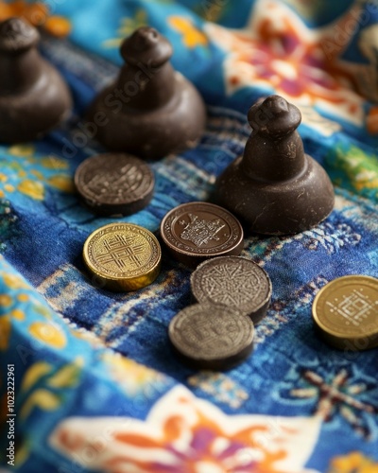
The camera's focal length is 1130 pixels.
range the chocolate dreidel @ x=275, y=175 to the chocolate coin @ x=212, y=336: 6 cm
the chocolate dreidel @ x=275, y=175_width: 4 cm
the chocolate dreidel @ x=275, y=175 distance from viewpoint: 37 cm
